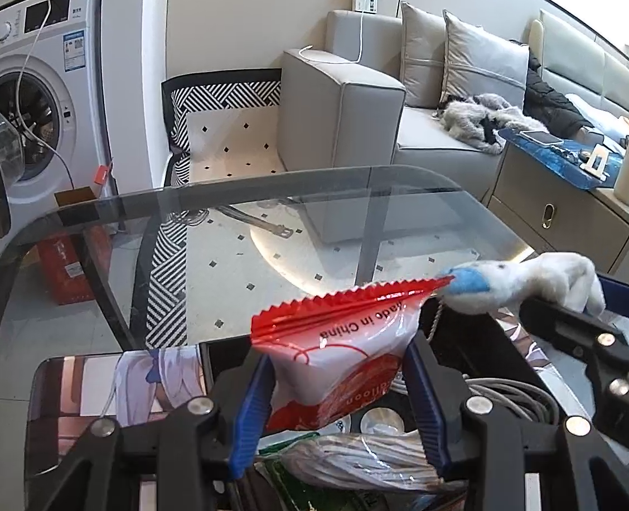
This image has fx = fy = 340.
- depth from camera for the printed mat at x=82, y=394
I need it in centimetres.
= 20.0
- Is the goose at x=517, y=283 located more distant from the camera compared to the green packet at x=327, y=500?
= no
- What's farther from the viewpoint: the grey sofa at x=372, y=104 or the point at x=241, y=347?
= grey sofa at x=372, y=104
